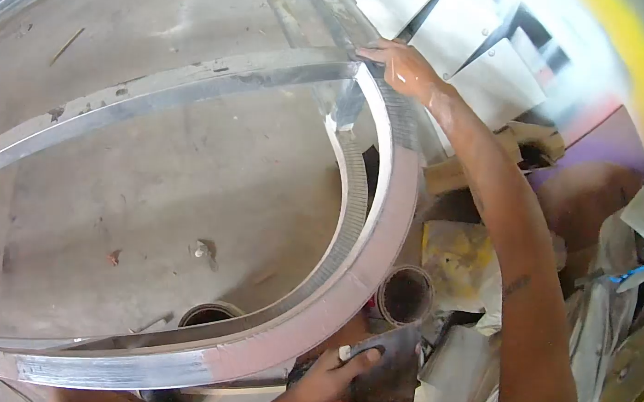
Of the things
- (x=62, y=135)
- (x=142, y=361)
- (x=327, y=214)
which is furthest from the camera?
(x=327, y=214)

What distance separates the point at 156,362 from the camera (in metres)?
0.248

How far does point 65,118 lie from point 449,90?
2.021 feet

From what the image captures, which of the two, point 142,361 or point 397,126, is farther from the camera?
point 397,126

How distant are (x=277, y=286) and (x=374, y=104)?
0.578m

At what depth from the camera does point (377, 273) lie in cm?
35.0

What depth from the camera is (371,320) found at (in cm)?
69.6

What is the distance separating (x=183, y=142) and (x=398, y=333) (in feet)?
2.780

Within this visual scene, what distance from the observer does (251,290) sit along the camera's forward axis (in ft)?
2.531

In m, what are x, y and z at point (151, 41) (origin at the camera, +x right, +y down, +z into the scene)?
(-0.765, -0.759, 0.982)

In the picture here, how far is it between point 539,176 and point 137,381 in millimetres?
1173

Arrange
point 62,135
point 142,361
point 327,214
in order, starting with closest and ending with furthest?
point 142,361
point 62,135
point 327,214

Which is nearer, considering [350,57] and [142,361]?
[142,361]

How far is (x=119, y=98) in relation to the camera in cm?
34.4

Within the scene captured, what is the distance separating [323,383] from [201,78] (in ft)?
1.536

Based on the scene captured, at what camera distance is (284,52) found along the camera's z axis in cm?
44.5

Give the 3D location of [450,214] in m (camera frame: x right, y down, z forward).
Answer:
(0.457, 0.046, 0.923)

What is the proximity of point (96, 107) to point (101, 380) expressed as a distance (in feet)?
1.358

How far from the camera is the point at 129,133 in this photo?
2.628 feet

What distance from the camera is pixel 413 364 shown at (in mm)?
295

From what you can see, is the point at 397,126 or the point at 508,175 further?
the point at 397,126

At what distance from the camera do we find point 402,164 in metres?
0.403

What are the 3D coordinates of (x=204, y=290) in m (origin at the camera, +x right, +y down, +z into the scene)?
(-0.332, 0.262, 0.738)
